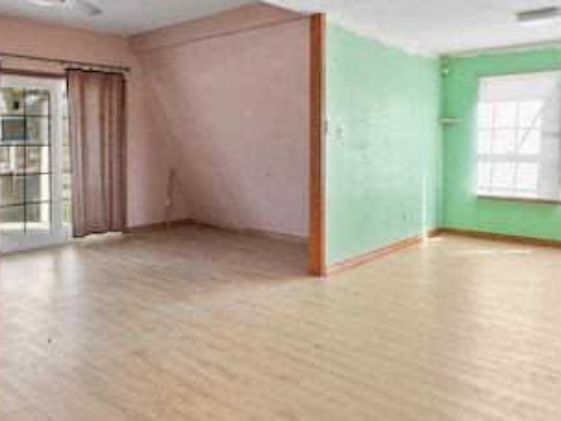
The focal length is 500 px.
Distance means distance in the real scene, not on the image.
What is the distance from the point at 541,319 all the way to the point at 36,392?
3297 millimetres

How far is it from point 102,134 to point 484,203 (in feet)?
15.8

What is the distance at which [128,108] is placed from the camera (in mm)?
6209

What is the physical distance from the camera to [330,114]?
15.0ft

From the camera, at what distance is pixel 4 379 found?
2537mm

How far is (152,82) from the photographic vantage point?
624 centimetres

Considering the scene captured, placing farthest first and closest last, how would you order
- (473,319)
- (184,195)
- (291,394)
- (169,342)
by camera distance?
(184,195) > (473,319) > (169,342) > (291,394)

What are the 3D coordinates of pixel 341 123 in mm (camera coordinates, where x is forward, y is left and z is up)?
(4759, -543, 847)

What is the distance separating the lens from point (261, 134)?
5.87 m

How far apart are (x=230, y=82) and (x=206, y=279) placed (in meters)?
2.34

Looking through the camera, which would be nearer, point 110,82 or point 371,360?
point 371,360

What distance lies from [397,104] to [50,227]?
4.25 meters

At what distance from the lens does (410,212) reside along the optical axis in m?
6.23

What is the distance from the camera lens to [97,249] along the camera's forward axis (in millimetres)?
5548

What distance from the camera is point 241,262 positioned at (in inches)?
206

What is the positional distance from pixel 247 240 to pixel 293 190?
2.94ft

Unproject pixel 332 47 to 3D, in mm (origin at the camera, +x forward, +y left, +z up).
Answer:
(4531, -449, 1514)

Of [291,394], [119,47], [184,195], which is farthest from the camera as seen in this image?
[184,195]

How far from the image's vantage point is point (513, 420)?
251 centimetres

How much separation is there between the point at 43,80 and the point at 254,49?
2.47m

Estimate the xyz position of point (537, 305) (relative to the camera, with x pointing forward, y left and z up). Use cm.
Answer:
(416, -188, -67)

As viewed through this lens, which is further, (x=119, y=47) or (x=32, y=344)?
(x=119, y=47)

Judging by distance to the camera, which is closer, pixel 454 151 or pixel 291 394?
pixel 291 394
